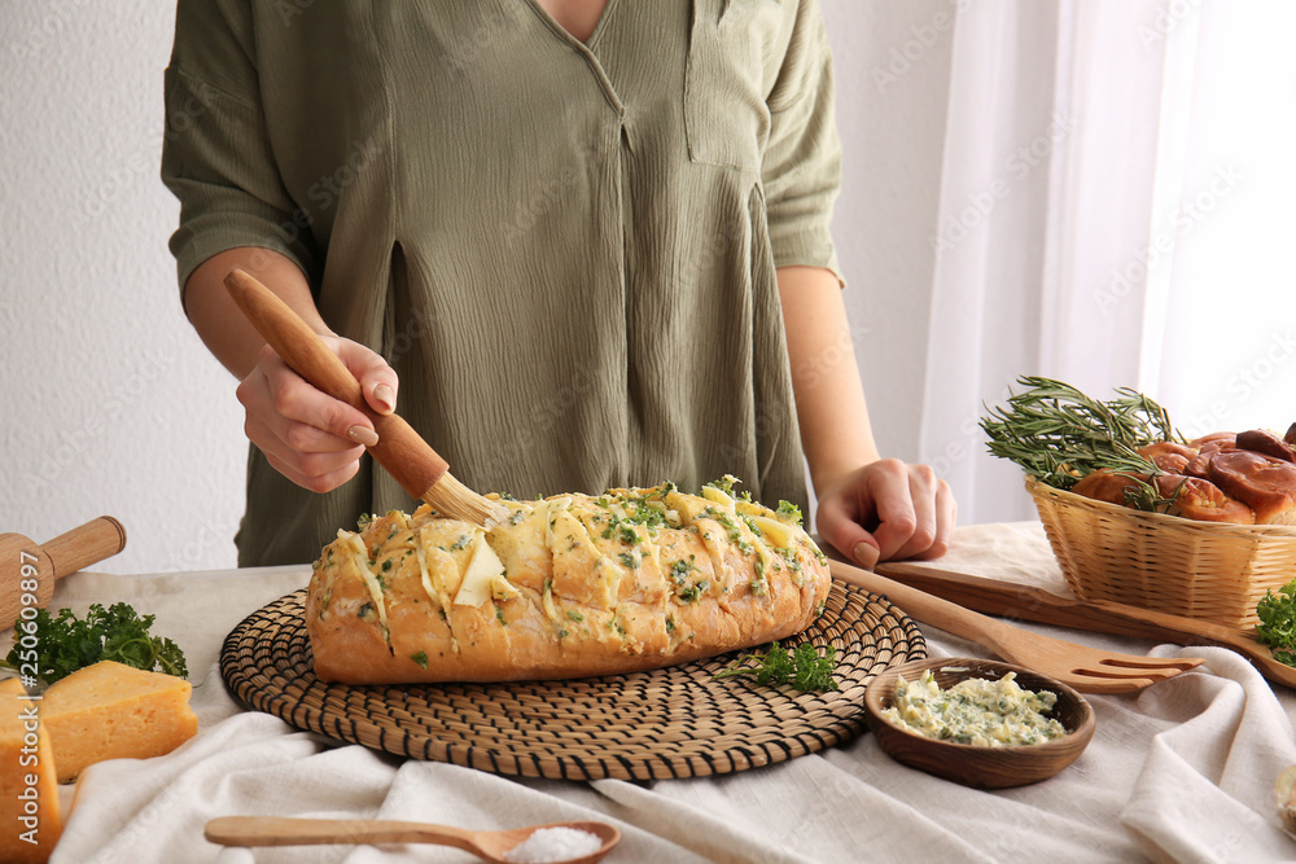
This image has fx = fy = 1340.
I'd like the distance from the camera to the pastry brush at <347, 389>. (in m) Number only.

0.719

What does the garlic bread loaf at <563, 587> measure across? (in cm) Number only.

9.9

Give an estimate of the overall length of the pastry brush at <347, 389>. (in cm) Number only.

19.8

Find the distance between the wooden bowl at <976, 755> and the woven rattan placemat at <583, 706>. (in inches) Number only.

8.1

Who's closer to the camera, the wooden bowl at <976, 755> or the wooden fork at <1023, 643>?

wooden bowl

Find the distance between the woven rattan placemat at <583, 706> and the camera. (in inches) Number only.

28.0

